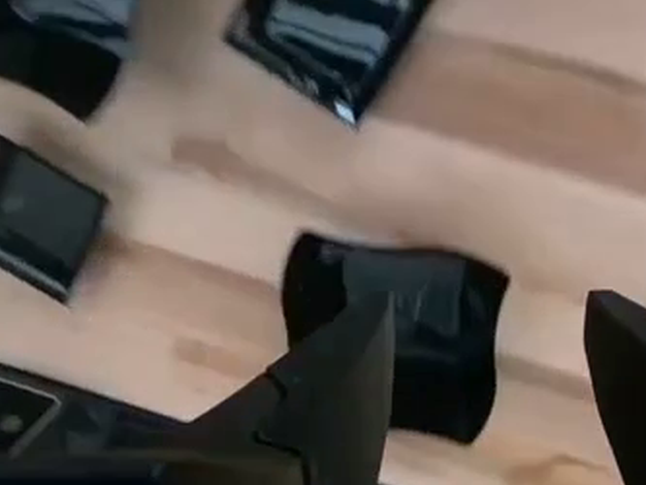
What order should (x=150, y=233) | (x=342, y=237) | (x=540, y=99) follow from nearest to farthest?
(x=540, y=99), (x=342, y=237), (x=150, y=233)

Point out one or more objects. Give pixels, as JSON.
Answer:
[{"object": "wavy-edged plate", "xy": [406, 332]}]

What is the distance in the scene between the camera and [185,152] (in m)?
0.287

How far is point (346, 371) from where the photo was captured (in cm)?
7.5

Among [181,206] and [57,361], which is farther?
[57,361]

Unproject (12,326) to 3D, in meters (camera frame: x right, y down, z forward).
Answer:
(-0.156, 0.042, 0.358)

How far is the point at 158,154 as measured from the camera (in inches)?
11.46

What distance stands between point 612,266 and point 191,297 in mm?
195

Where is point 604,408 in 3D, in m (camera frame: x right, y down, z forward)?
(0.043, 0.026, 0.092)

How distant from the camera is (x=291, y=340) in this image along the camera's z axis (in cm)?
30.2

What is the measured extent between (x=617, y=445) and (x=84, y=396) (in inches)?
12.54

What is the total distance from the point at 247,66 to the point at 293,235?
7.5cm

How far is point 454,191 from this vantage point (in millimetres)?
255

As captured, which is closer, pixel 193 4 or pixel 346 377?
pixel 346 377

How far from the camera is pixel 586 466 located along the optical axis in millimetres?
287

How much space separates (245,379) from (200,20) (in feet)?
0.561

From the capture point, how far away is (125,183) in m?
0.302

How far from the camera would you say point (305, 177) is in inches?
10.77
